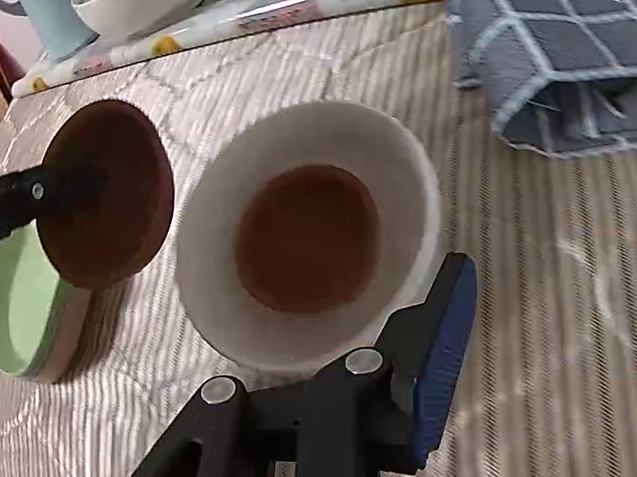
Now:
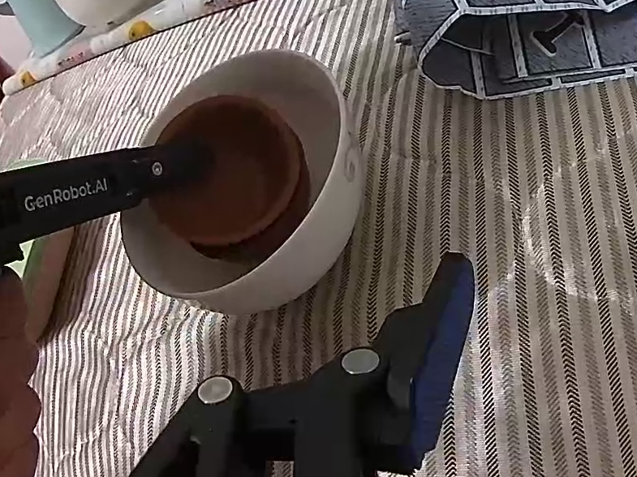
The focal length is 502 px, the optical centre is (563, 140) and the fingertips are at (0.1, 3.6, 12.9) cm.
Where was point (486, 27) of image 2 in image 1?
[558, 85]
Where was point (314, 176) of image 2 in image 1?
[389, 237]
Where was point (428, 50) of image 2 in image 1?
[510, 112]
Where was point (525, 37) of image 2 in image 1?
[594, 96]
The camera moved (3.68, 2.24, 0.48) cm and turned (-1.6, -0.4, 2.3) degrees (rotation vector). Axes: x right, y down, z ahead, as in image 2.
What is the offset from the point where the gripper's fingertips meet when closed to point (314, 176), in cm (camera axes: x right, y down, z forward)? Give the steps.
In image 1: (389, 237)
Lens distortion: too large to triangulate
Estimated depth ~ 19.9 cm
Right of the camera ~ -10.8 cm
Down from the camera ~ 1.6 cm
From the fingertips = (right, down, depth) - fingertips = (-10.8, 1.6, 19.9) - (0.1, 3.6, 12.9) = (-10.9, -2.0, 7.0) cm
Between the fingers? no
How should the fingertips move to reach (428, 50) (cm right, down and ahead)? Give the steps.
In image 1: (510, 112)
Lens distortion: small
Without the rotation = (510, 112) rotated by (1.6, 0.4, -2.3) degrees = (512, 100)
Disparity in x = 512 - 428 = 84 px
Pixels from centre = 512 - 563 = -51 px
Depth = (focal length * move right - pixels from centre * move ahead) / disparity = (502 * 3.68 - (-51) * 0.48) / 84 = (1847.36 - (-24.48)) / 84 = 1871.84 / 84 = 22.3 cm
Right of the camera ~ -6.2 cm
Down from the camera ~ -4.1 cm
From the fingertips = (right, down, depth) - fingertips = (-6.2, -4.1, 22.3) - (0.1, 3.6, 12.9) = (-6.3, -7.7, 9.4) cm
Between the fingers? no
